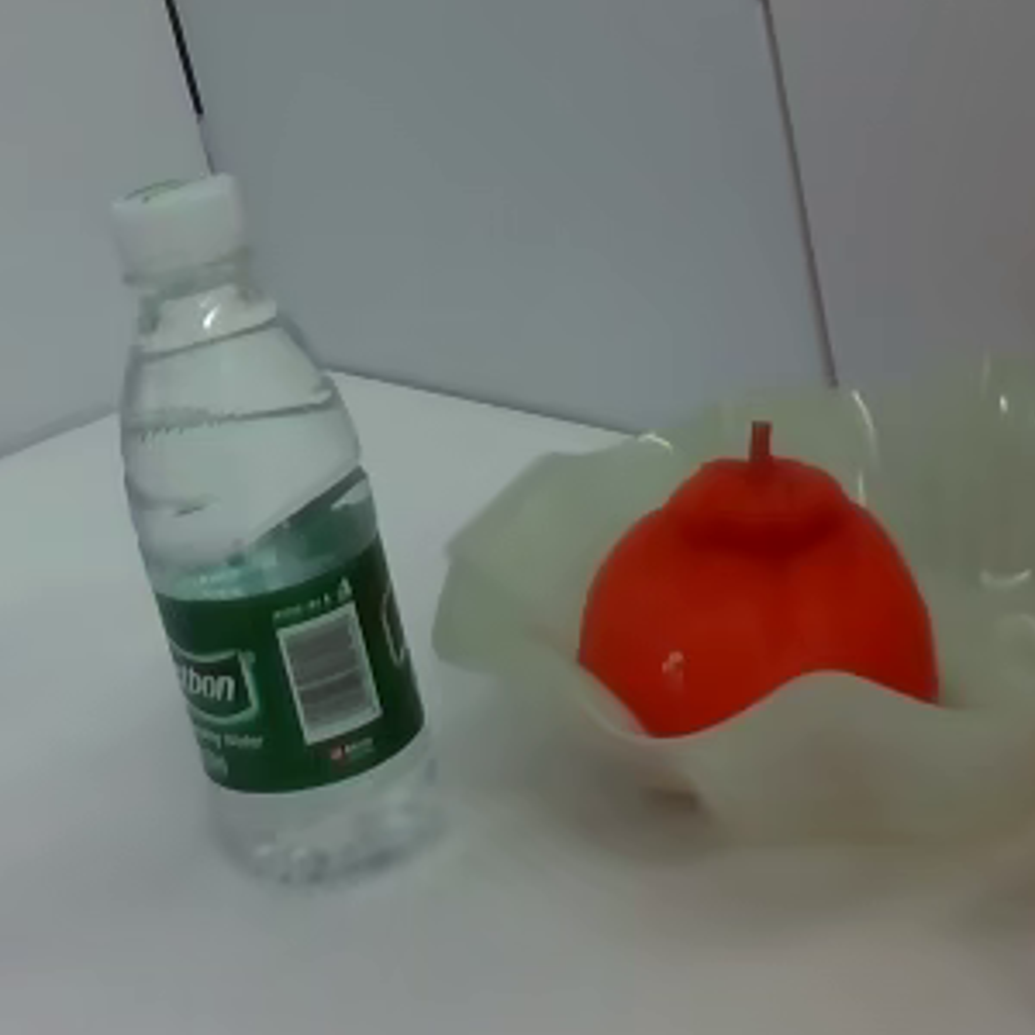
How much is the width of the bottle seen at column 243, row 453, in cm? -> Roughly 5.8 cm.
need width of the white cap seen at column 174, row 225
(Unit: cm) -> Roughly 2.0 cm.
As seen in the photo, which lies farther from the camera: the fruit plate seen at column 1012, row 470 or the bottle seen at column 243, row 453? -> The fruit plate.
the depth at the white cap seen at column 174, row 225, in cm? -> Roughly 49.6 cm.
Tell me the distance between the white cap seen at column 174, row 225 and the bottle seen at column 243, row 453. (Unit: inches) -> Roughly 2.3 in.
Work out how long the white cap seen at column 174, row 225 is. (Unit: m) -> Roughly 0.032 m.
